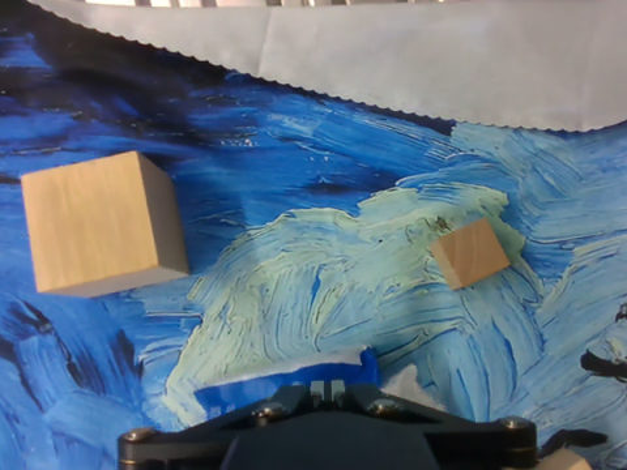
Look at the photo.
point (86, 319) range from camera (inches):
13.3
point (375, 107) observed depth (inches):
13.8
point (413, 299) depth (from camera) (inches):
13.1
distance camera to point (307, 342) (inches):
13.1
point (150, 302) depth (inches):
13.3
